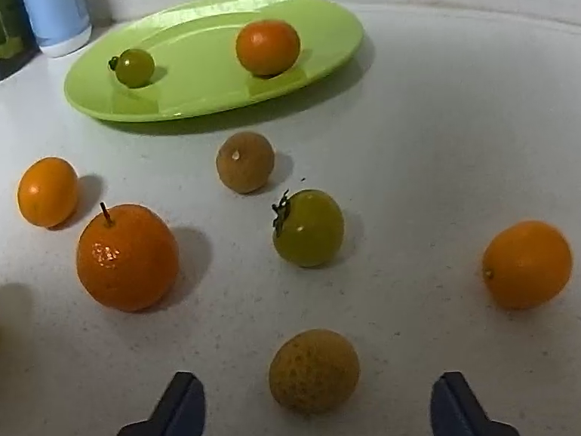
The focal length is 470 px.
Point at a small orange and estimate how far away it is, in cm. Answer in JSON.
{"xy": [48, 190], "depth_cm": 19.6}
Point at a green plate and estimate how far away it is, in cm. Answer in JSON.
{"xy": [191, 40], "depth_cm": 34.8}
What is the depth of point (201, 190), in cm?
22.3
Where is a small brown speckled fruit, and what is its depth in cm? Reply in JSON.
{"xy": [312, 370], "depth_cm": 13.3}
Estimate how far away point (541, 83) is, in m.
0.290
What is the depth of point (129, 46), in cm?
33.6
